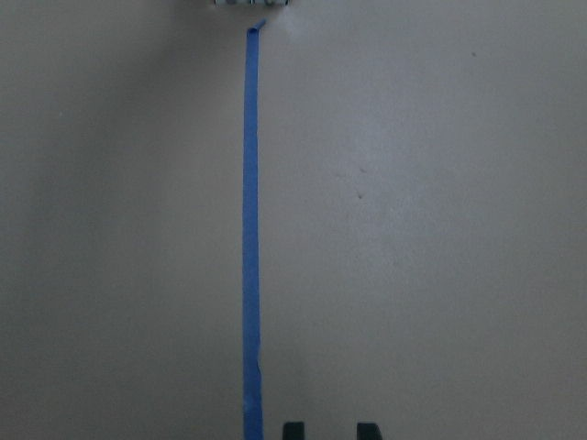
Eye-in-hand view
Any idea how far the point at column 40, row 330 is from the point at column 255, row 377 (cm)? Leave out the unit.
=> 12.3
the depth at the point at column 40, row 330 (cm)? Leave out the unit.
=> 23.7
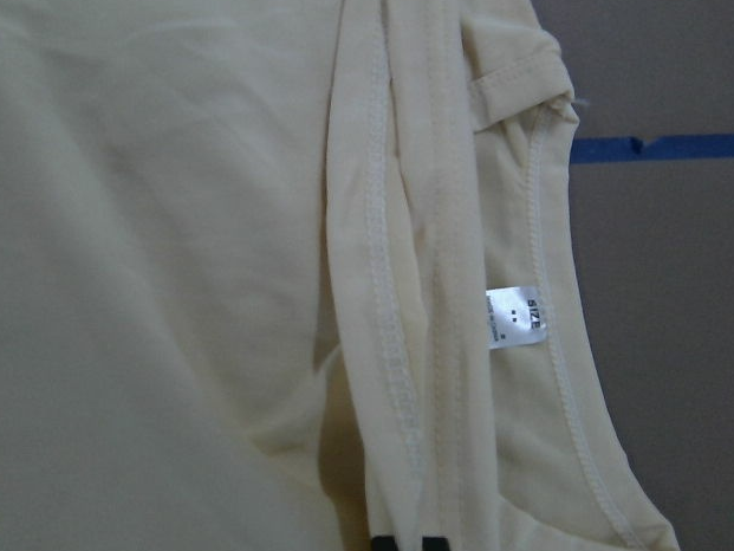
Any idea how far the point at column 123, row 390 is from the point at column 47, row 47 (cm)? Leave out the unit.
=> 12.3
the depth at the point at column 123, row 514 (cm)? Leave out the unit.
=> 16.7
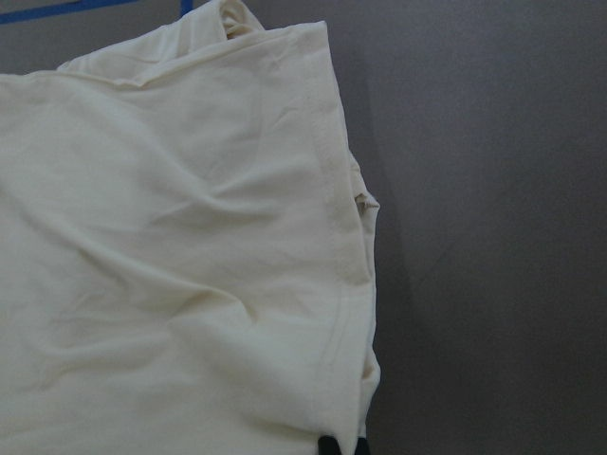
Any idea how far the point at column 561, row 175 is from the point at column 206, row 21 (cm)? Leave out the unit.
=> 24.5
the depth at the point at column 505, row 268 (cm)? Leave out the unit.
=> 26.3
